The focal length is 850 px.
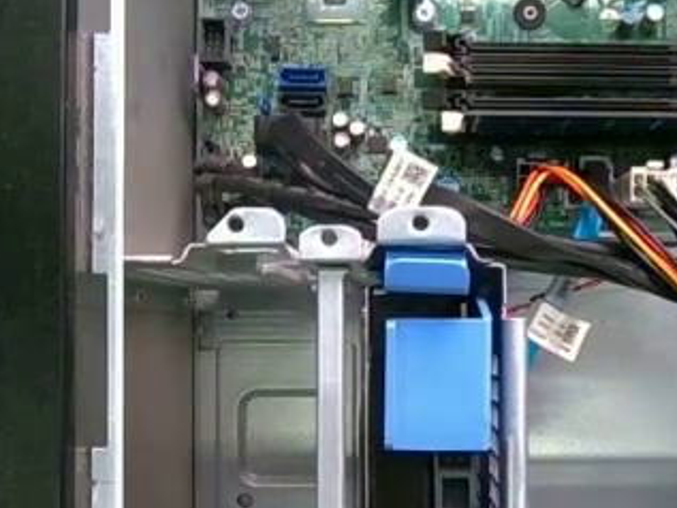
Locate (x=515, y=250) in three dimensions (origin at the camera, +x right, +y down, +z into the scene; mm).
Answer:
(51, -1, 239)

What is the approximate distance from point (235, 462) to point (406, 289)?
17.7 centimetres

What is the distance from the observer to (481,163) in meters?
0.304

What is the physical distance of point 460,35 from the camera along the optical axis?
0.296 meters

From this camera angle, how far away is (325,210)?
25.2 centimetres

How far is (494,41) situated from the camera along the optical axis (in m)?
0.302

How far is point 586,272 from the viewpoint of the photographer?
249mm

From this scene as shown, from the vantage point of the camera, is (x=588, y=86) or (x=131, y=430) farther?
(x=588, y=86)

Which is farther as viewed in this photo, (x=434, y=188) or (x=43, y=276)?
(x=434, y=188)

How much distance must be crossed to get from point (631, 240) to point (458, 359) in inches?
4.42

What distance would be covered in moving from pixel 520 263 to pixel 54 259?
139 mm

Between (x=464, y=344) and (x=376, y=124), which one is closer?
(x=464, y=344)

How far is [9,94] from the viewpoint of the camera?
15.6 cm

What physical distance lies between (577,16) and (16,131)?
0.721 feet

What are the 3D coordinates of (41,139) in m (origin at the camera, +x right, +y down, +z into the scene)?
(-0.051, -0.020, 0.155)

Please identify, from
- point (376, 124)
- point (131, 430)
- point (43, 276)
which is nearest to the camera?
point (43, 276)

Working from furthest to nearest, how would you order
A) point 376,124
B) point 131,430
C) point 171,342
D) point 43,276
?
point 376,124, point 171,342, point 131,430, point 43,276

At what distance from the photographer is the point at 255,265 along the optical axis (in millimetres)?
203

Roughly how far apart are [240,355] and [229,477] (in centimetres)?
4.6

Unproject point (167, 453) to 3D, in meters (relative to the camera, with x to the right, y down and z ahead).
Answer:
(-0.054, 0.064, 0.274)

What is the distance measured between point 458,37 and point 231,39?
0.081m

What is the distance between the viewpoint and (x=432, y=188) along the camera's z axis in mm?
237

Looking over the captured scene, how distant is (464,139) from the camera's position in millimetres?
305
